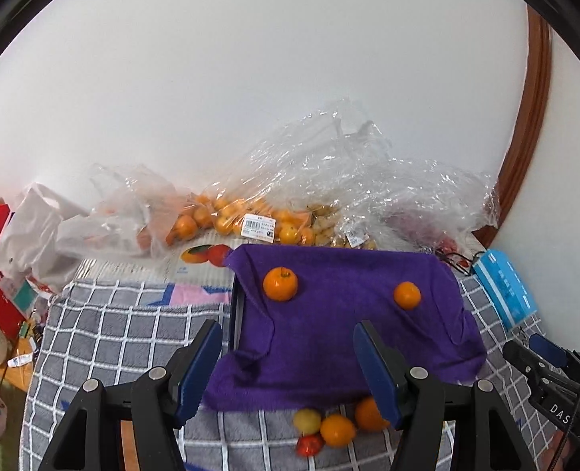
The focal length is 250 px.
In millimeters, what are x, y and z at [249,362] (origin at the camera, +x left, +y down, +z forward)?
(42, 128, 224)

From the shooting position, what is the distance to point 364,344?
0.09 metres

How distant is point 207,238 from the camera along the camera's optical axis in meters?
0.40

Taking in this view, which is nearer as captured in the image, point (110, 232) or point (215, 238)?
point (110, 232)

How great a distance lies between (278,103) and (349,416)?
45.0cm

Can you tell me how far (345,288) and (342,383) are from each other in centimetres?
14.1

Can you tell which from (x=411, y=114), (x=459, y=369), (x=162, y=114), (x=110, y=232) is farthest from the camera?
(x=411, y=114)

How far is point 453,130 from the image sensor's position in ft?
1.36

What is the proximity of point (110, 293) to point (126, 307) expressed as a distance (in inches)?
1.48

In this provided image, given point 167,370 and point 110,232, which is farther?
point 110,232

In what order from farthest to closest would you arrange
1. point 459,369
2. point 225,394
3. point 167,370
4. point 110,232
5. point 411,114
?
point 411,114 → point 110,232 → point 459,369 → point 225,394 → point 167,370

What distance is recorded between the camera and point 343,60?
0.33m

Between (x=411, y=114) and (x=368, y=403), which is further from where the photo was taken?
(x=411, y=114)

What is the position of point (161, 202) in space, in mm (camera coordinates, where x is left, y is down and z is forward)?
(178, -50, 308)

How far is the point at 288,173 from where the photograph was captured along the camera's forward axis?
379 mm

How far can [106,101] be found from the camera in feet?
0.99

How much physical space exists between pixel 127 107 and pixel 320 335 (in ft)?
1.58

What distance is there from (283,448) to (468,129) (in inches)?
25.93

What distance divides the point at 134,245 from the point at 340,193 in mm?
332

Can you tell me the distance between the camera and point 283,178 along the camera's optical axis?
1.249 ft

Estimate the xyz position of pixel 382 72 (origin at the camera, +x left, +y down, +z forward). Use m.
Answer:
(-0.163, -0.296, 0.347)

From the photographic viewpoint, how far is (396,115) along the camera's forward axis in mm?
397

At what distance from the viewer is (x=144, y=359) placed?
21.5 centimetres
